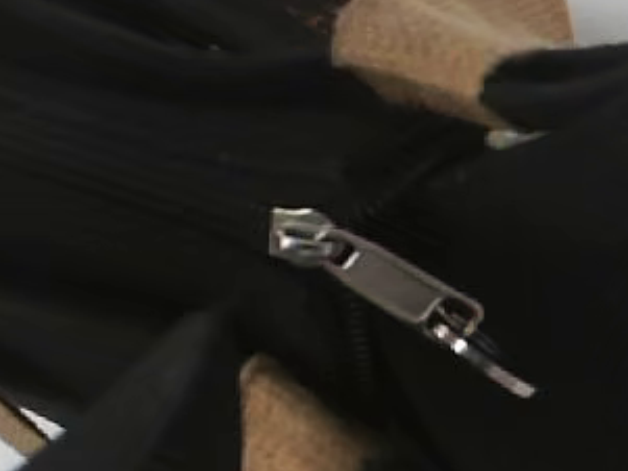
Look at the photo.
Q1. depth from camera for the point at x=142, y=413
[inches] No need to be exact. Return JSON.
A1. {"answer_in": 4}

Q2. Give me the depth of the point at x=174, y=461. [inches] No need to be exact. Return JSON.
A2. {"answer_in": 4}

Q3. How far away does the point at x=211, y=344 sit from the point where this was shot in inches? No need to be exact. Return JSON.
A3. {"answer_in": 4}

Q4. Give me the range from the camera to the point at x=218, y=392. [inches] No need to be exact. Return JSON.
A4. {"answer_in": 4}

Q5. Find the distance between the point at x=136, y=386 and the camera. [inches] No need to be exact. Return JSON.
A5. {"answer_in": 4}

